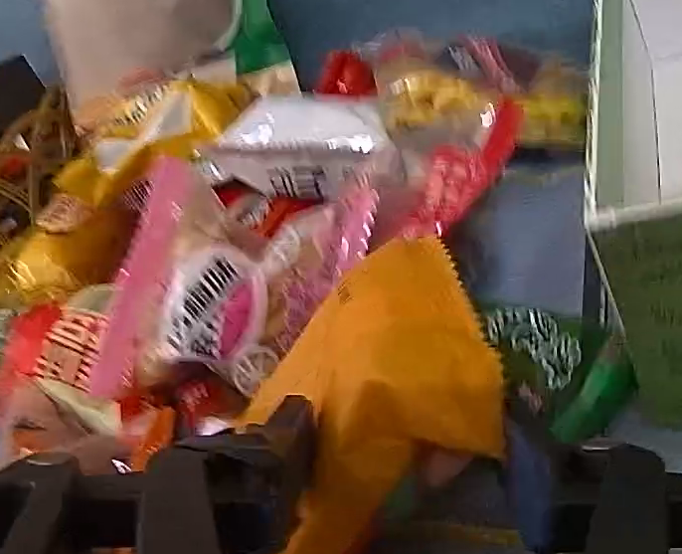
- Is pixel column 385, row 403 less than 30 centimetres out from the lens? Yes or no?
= Yes
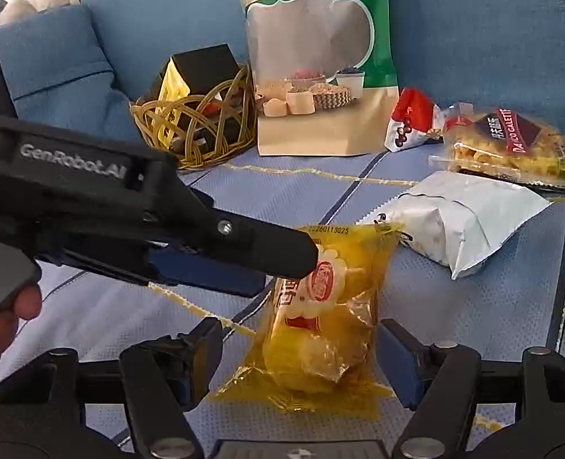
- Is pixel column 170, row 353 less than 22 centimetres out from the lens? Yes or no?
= Yes
